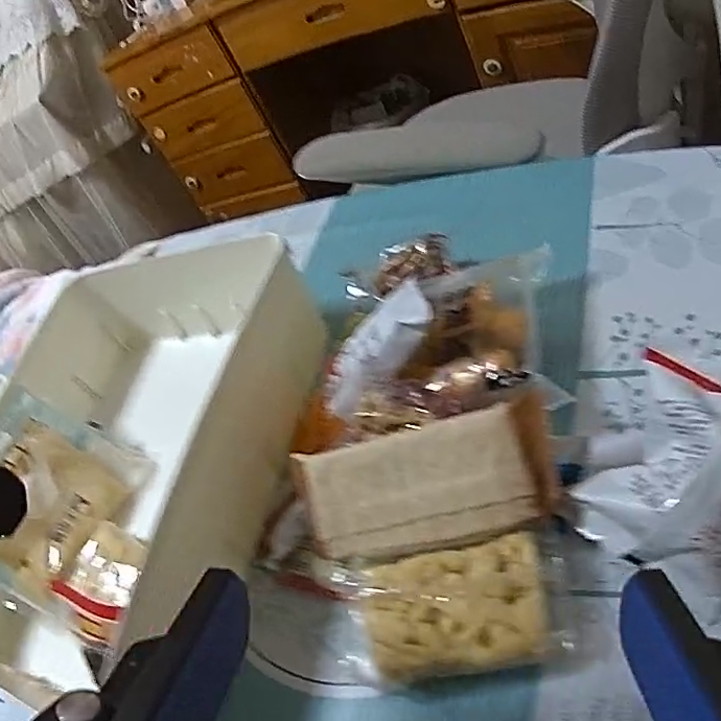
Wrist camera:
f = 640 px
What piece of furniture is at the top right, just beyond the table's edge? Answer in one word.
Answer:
Chair
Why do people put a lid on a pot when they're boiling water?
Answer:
A lid traps heat and steam, so the water boils faster.
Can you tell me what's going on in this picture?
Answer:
A pile of packaged snacks sits on a patterned tablecloth next to an off-white bin holding more packets, with a grey chair and a wooden desk behind.
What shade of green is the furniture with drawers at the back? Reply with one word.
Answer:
Brown
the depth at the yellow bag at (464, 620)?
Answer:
Around 271 millimetres
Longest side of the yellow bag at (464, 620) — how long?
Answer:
Around 84 millimetres
